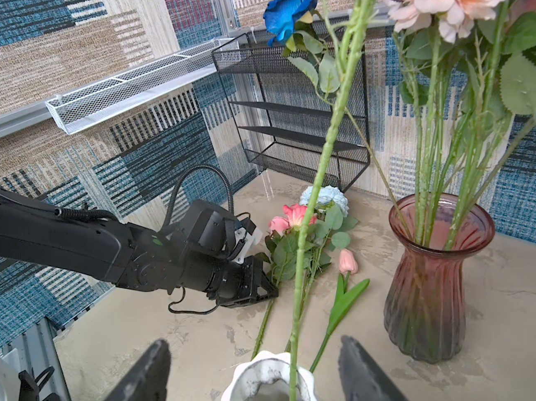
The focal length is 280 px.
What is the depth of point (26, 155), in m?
0.57
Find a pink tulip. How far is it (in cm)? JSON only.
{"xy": [348, 266], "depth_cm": 53.3}
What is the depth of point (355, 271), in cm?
53.7
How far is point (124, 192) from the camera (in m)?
0.72
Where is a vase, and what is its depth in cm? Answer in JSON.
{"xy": [425, 305], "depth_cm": 35.7}
